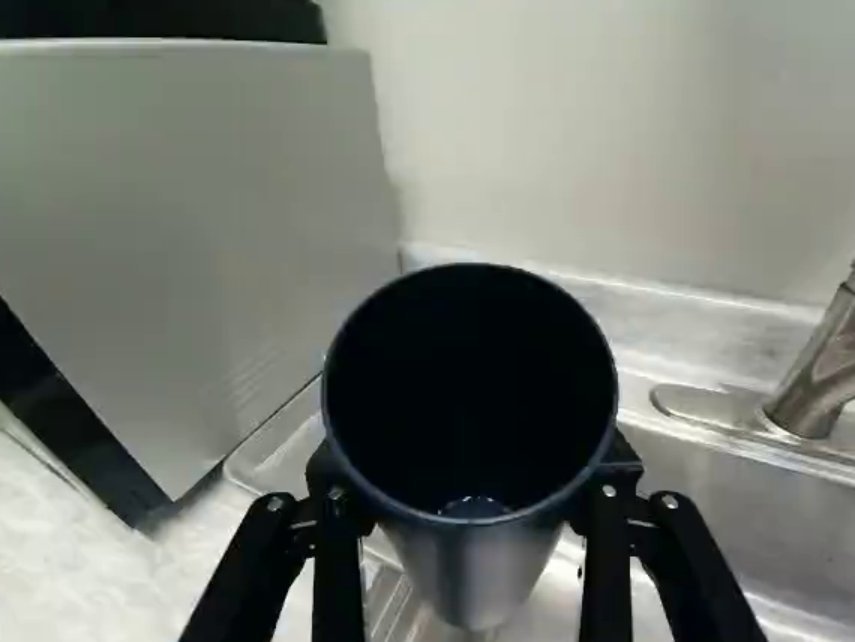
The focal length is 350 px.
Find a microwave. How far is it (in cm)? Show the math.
Pixel: (203, 246)
Edges: (187, 41), (187, 491)
Span in pixels = 491 − 41 = 450 px
Actual span ≈ 30.0 cm
Depth = focal length × actual span / span in pixels = 350 × 30.0 / 450 = 23.3 cm
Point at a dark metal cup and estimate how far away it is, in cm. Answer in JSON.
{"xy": [470, 404], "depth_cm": 16.7}
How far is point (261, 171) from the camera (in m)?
0.260
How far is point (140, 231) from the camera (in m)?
0.198
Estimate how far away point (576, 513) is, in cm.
12.8
